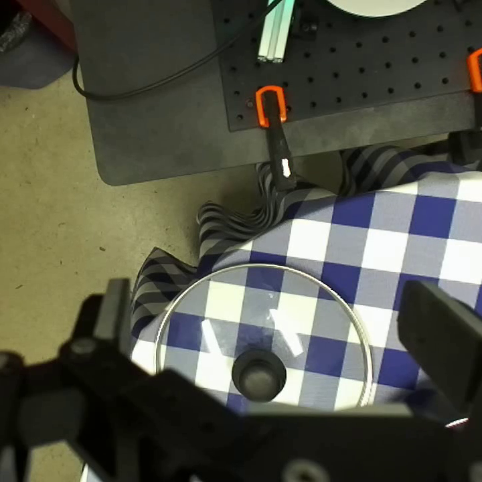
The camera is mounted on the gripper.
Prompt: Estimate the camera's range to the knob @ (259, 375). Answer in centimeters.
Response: 53.4

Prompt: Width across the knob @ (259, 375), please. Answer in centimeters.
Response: 6.2

